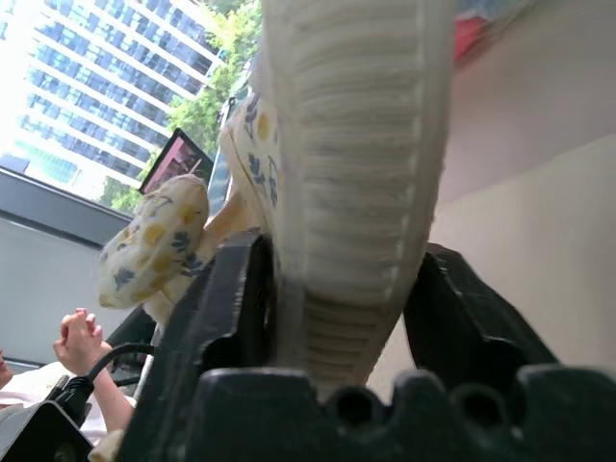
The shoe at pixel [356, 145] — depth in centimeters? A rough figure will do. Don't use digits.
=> Six centimetres.
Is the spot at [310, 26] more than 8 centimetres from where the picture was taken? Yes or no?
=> No.
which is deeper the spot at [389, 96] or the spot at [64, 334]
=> The spot at [64, 334].
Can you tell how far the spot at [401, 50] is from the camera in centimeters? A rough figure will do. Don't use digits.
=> Six centimetres.
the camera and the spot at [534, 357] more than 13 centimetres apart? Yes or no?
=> No.
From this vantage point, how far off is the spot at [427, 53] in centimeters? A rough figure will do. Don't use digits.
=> Six centimetres.
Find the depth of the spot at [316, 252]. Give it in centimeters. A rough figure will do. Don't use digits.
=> Seven centimetres.
